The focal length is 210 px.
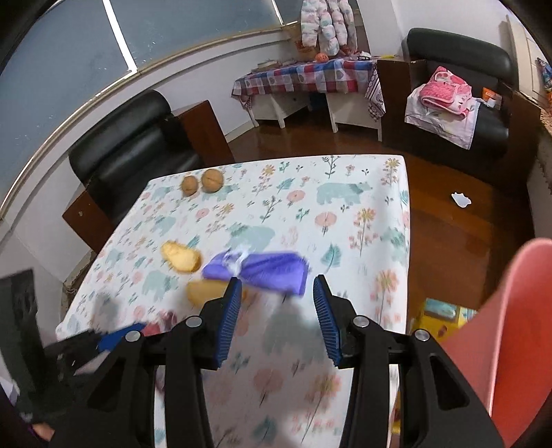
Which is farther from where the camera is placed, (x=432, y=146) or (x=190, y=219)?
(x=432, y=146)

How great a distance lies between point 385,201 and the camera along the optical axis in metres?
0.207

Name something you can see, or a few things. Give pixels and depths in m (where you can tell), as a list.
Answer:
- checked-cloth side table (303,77): 1.131 m
- pink-red bin (517,327)

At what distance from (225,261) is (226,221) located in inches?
3.30

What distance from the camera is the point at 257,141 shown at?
166.0 cm

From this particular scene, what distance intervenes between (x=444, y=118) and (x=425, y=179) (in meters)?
0.328

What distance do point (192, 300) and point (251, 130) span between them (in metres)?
2.006

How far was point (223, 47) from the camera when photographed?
4.251 ft

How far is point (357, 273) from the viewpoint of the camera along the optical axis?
0.173 metres

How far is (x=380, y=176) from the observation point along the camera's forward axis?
0.775 ft

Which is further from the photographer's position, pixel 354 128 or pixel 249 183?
pixel 354 128

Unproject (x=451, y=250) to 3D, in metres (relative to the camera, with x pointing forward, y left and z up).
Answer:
(0.582, -0.639, -0.088)

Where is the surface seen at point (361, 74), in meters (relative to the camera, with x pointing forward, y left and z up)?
(0.890, -0.466, 0.845)

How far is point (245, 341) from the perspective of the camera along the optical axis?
160 mm

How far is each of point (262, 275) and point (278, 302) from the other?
0.028 metres

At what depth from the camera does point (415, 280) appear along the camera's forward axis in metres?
0.580

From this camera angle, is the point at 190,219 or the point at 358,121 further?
the point at 358,121

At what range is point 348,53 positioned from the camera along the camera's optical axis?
3.589ft
